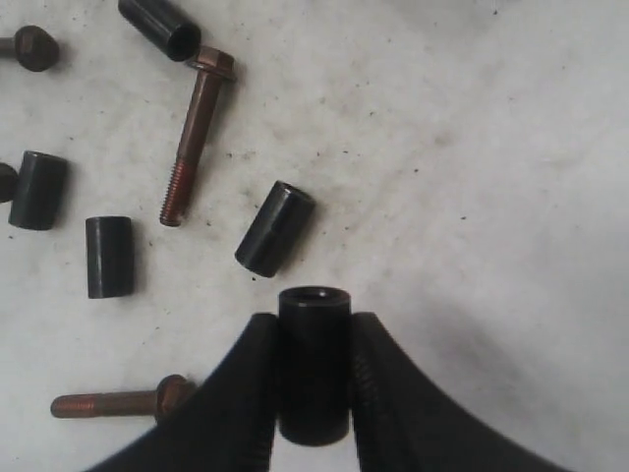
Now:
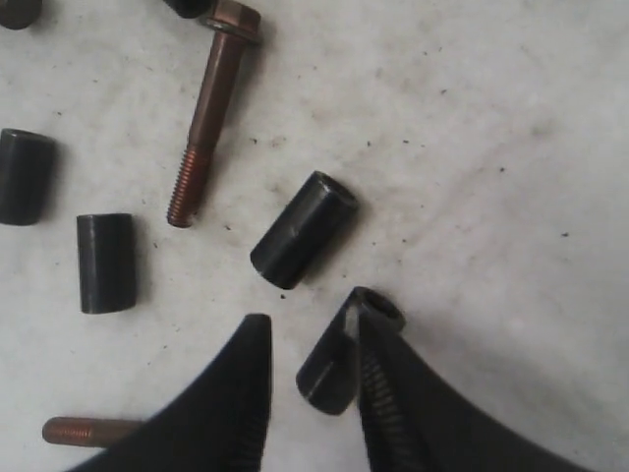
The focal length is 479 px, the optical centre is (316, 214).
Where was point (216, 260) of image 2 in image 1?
[200, 252]
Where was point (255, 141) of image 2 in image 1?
[230, 155]
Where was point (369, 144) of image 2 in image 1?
[318, 154]
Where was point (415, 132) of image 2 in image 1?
[352, 144]
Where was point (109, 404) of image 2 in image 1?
[109, 380]
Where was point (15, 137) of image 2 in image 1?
[36, 156]
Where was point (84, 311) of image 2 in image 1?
[90, 298]
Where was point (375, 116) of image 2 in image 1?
[322, 133]
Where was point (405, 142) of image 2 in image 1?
[345, 152]
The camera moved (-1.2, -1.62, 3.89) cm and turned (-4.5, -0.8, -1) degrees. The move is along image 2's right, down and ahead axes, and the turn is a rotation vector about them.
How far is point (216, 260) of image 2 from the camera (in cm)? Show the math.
Same point in image 1: (200, 252)
Lens distortion: small
Without the rotation = (200, 252) rotated by (4.5, 0.8, 1) degrees = (207, 212)
Parallax in y = 212 - 260 = -48 px
Pixels from centre = 212 - 214 = -2 px
Depth = (focal length * move down - pixels from centre * move ahead) / parallax = (479 * (-1.62) - (-2) * 3.89) / (-48) = (-775.98 - (-7.78)) / (-48) = -768.2 / (-48) = 16.0 cm
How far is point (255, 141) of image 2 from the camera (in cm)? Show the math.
Same point in image 1: (230, 155)
Lens distortion: small
Without the rotation = (230, 155) rotated by (4.5, 0.8, 1) degrees = (237, 115)
Parallax in y = 115 - 141 = -26 px
Pixels from centre = 115 - 214 = -99 px
Depth = (focal length * move down - pixels from centre * move ahead) / parallax = (479 * (-1.62) - (-99) * 3.89) / (-26) = (-775.98 - (-385.11)) / (-26) = -390.87 / (-26) = 15.0 cm
